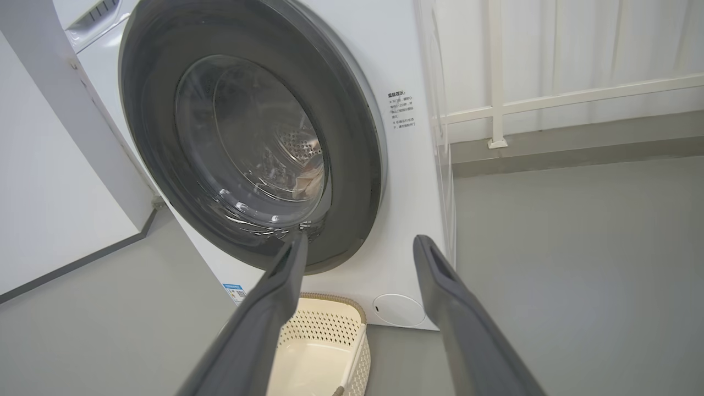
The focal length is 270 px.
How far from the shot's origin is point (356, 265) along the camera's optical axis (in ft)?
1.647

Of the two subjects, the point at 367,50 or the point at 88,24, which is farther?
the point at 88,24

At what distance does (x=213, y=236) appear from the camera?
53.5cm

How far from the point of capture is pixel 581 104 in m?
1.015

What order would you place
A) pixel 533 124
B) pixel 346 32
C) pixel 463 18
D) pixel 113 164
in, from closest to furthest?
pixel 346 32
pixel 463 18
pixel 533 124
pixel 113 164

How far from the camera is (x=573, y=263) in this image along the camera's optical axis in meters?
0.607

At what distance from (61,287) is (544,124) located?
2293 millimetres

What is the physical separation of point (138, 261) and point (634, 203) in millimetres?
1874

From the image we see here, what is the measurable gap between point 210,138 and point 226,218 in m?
0.156

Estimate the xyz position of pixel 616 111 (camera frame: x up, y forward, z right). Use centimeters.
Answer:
(33.6, 99.2, 101.1)

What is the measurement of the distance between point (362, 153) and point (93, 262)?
5.790 feet

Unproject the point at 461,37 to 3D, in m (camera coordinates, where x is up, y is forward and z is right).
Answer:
(0.595, 0.976, 0.398)

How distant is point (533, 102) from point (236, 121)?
3.470 ft

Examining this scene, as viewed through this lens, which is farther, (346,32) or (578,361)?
(578,361)

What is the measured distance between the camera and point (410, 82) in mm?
320

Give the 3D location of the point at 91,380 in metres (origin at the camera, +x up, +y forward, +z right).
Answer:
(-0.491, 0.680, -0.711)

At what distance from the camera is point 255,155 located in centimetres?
54.2

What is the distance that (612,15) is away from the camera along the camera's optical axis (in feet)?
2.690

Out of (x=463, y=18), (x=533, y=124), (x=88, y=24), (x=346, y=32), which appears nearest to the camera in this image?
(x=346, y=32)

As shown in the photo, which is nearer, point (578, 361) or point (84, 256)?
point (578, 361)

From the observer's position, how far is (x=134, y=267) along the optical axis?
118.0cm

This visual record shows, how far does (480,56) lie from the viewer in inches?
38.92

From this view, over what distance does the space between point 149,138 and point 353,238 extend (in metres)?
0.400
